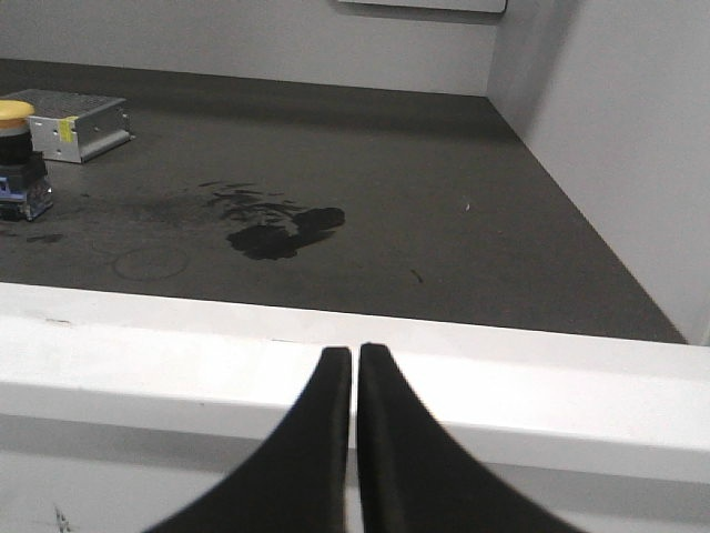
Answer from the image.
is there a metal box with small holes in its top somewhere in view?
yes, there's one on the left side.
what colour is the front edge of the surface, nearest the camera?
the front edge is white.
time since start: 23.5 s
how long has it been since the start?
it's been 23.5 s since the start.
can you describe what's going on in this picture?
it's a mostly bare, dark surface with a white edge along the front and pale walls behind and to the right. there are some wet-looking marks on it, plus a metal box and a yellow-topped item over at the left. a pair of dark gripper fingers pokes up from the bottom.
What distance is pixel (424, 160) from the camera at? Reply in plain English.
Roughly 58.4 centimetres.
